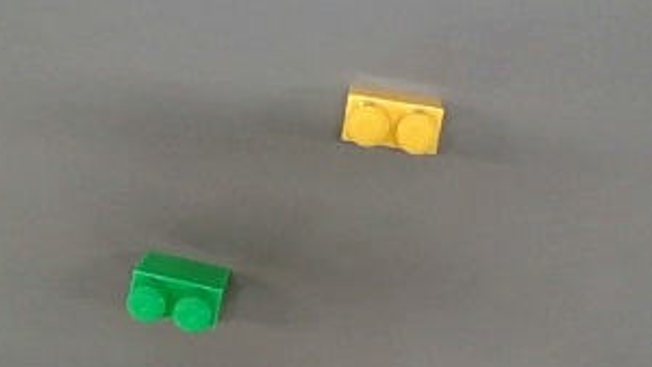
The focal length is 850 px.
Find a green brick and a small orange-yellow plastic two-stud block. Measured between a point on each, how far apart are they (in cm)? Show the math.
Green brick: pixel (172, 287), depth ≈ 58.5 cm
Small orange-yellow plastic two-stud block: pixel (379, 120), depth ≈ 54.4 cm
Difference across the image ≈ 18.2 cm
Depth difference = 58.5 − 54.4 = 4.1 cm
Straight-line distance = √(difference across the image² + depth difference²) = √(18.2² + 4.1²) = 18.7 cm
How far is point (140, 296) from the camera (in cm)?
57.7
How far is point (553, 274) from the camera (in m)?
0.613
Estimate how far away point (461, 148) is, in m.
0.589
